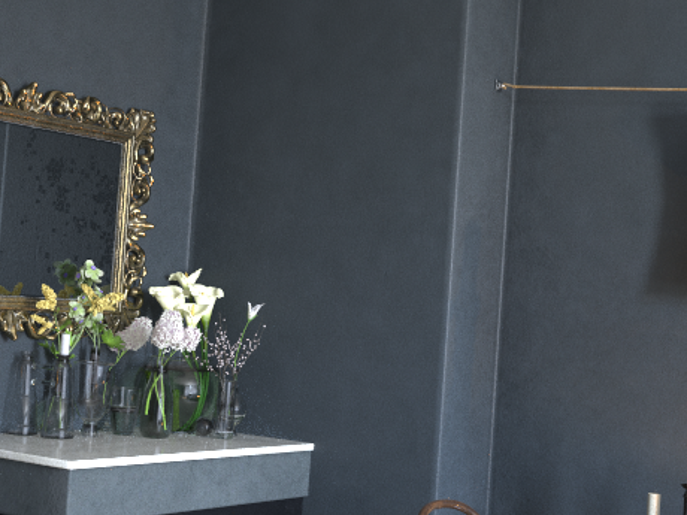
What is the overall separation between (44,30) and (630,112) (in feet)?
5.99

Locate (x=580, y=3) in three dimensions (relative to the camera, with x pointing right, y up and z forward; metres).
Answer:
(0.75, 0.81, 4.16)

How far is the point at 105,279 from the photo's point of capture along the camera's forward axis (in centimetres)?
438

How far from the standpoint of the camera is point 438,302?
405 centimetres

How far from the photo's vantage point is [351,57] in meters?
4.32

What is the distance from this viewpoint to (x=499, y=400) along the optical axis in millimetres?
4234

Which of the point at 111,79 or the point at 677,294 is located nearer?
the point at 677,294

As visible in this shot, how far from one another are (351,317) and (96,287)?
808 millimetres

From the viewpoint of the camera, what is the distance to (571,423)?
4071mm

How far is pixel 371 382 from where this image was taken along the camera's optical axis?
4.18 meters

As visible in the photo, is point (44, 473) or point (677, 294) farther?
point (677, 294)

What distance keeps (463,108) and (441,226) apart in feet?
1.21

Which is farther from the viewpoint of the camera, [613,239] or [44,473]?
[613,239]

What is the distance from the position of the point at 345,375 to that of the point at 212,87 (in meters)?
1.17

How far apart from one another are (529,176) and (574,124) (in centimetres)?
23

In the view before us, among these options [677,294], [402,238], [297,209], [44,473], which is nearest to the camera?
[44,473]

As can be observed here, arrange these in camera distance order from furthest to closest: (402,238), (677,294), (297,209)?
(297,209) > (402,238) > (677,294)

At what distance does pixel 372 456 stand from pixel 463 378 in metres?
0.38

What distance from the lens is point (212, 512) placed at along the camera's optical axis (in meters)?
3.98

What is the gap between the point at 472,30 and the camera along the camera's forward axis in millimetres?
4081

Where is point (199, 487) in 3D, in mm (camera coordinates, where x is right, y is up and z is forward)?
(-415, -669, 3914)

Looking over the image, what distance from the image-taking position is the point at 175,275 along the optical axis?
15.0ft

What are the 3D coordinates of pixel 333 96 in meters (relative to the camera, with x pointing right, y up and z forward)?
(-0.03, 0.53, 4.36)
